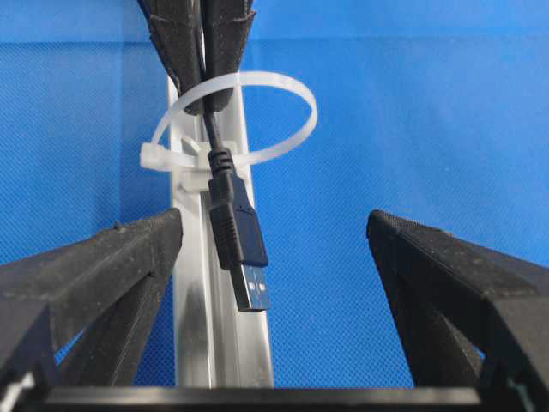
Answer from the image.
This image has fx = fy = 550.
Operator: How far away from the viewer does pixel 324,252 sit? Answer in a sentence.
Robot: Pixel 324,252 lies at roughly 20.9 centimeters from the camera.
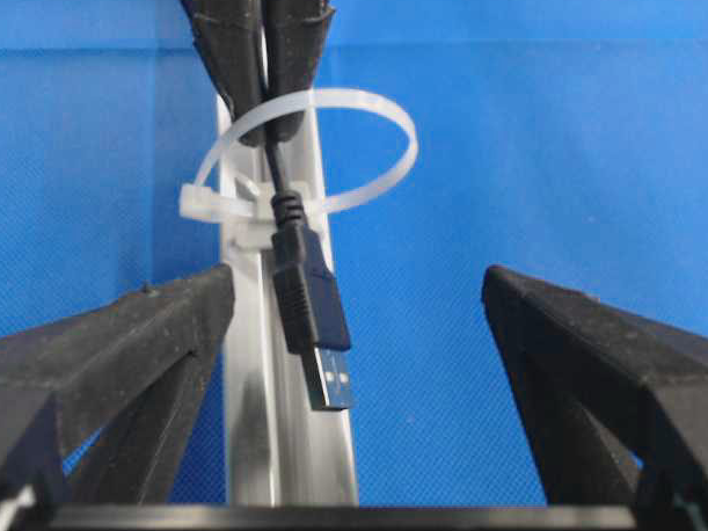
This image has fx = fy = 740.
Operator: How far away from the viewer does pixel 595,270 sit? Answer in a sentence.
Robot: Pixel 595,270 lies at roughly 22.5 centimeters from the camera.
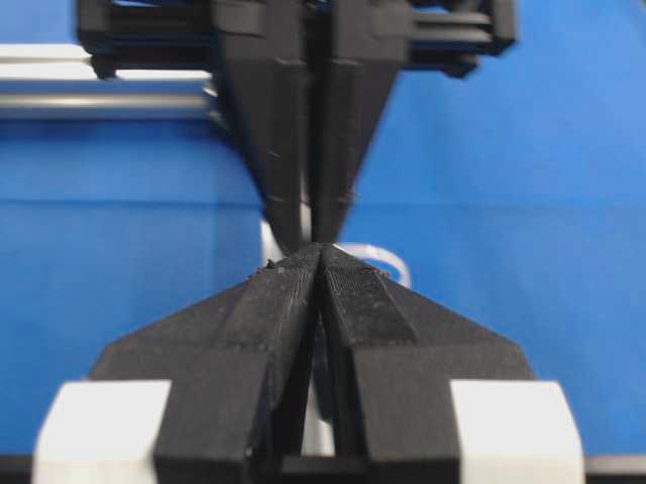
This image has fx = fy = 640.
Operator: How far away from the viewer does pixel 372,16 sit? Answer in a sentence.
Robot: Pixel 372,16 lies at roughly 20.0 centimeters from the camera.
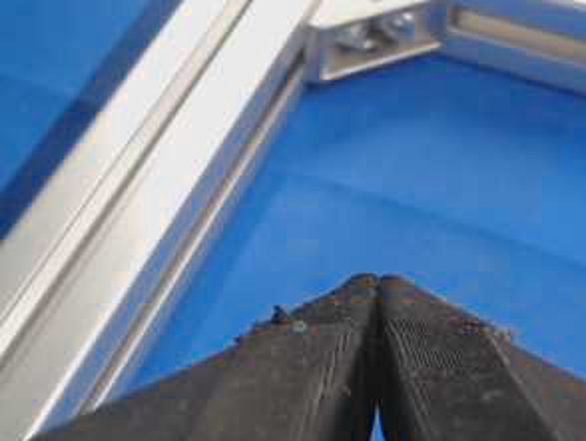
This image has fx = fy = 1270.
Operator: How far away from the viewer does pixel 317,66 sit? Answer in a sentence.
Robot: Pixel 317,66 lies at roughly 31.4 centimeters from the camera.
